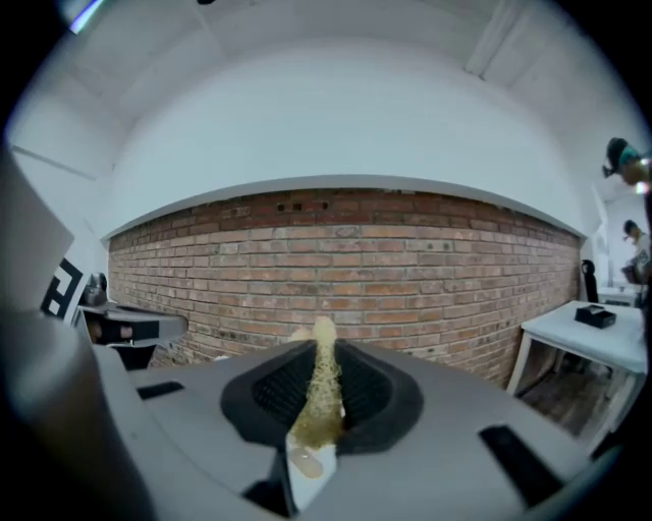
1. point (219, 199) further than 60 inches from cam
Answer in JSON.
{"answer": false}
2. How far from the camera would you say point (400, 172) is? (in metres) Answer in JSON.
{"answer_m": 0.471}
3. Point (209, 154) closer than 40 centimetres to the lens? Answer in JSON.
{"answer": false}
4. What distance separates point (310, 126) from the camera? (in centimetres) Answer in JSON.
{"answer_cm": 49.9}
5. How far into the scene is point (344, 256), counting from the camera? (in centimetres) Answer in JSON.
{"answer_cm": 60.7}
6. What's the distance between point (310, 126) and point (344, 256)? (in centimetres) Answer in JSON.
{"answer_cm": 55.3}
